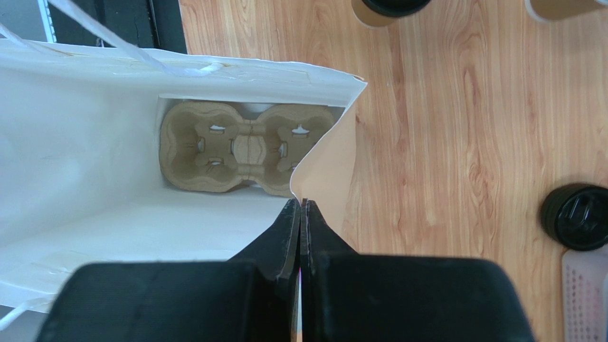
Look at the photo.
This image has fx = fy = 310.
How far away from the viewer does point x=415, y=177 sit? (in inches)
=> 16.4 inches or so.
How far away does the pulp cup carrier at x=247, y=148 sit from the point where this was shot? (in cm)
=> Its depth is about 36.5 centimetres.
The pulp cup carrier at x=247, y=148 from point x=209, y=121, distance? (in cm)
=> Around 5.6 centimetres, point to point.
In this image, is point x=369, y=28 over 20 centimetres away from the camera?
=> Yes.
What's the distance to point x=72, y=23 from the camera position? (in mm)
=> Estimated at 378 millimetres.
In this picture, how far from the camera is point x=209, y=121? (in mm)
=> 367 millimetres from the camera.
